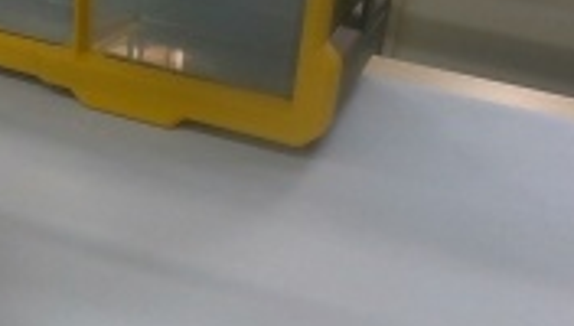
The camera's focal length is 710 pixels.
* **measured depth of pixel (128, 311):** 23 centimetres
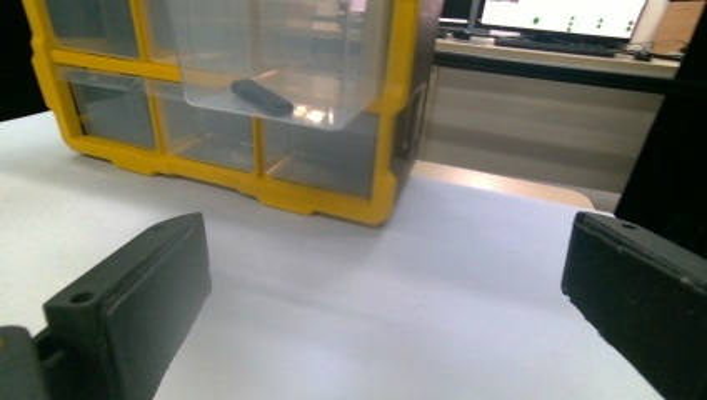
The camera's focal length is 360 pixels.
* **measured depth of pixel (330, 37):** 20 centimetres
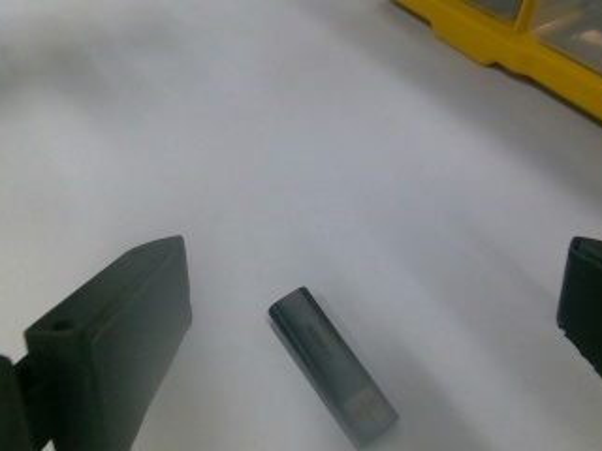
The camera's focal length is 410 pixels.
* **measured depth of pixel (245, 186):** 22 centimetres
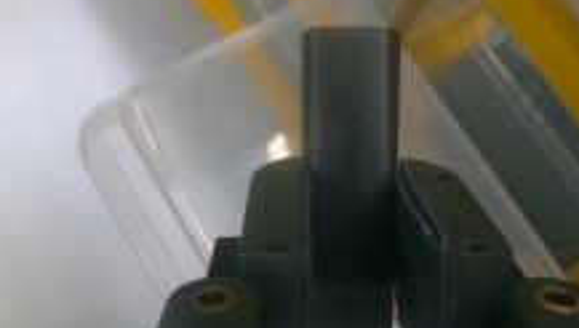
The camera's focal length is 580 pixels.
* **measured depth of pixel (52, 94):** 33 centimetres
